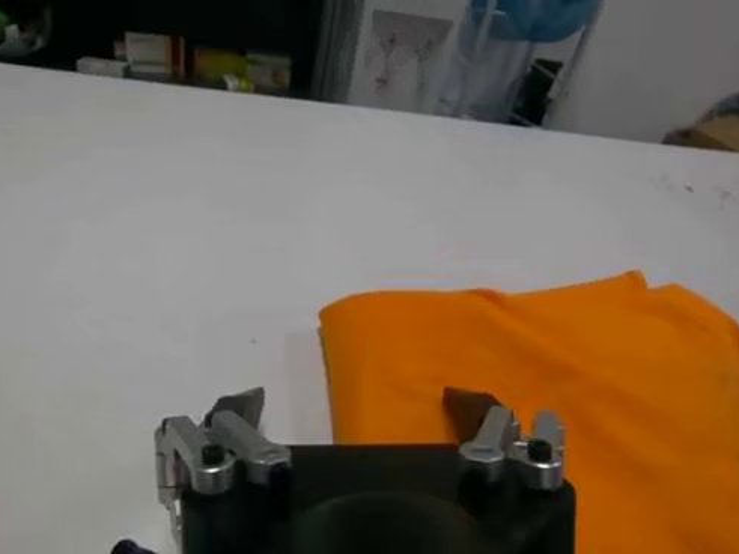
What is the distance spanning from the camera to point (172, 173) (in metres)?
0.412

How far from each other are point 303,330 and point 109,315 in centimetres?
11.3

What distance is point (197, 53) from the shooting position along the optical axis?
1.577 m

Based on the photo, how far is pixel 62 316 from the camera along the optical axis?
0.267m

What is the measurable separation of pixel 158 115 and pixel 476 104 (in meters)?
1.716

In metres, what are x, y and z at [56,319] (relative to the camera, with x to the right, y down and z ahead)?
(-0.176, 0.024, 0.264)

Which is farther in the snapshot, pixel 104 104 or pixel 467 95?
pixel 467 95

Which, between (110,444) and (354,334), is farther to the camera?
(354,334)

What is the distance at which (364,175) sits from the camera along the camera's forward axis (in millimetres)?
481

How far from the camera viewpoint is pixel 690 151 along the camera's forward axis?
0.769 metres

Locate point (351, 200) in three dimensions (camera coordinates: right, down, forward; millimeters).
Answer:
(-17, -67, 436)

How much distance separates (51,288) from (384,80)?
4.544ft

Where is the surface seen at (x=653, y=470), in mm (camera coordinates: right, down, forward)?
(138, 94, 248)

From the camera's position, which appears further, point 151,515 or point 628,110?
point 628,110

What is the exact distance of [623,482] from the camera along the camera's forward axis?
0.243 m

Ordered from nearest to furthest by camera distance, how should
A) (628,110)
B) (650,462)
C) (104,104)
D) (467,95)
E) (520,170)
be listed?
(650,462) → (104,104) → (520,170) → (467,95) → (628,110)

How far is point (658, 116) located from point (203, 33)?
1921 millimetres

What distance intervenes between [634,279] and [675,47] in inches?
85.12

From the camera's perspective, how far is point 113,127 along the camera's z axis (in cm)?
45.7

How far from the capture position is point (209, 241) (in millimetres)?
349

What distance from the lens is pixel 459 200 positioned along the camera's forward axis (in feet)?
1.564

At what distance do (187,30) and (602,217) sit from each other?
1525mm

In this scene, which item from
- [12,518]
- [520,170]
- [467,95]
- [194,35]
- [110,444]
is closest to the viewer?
[12,518]
